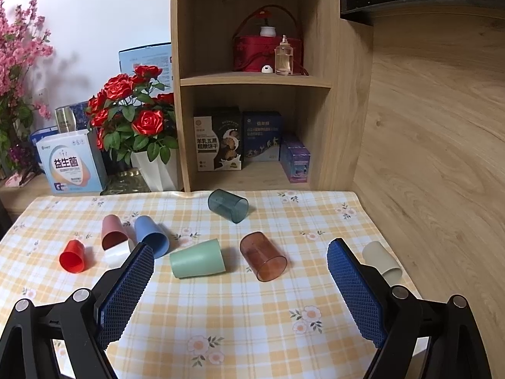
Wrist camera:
Operator: If this photo were mirrored by mistake, on which side of the beige cup located at [375, 254] would the green cup located at [202, 259] appear, left or right?
Robot: right
Operator: Which should a helper touch first if told to work through the objects from left to right in this photo, the brown cup located at [262, 256] or the beige cup located at [375, 254]?
Robot: the brown cup
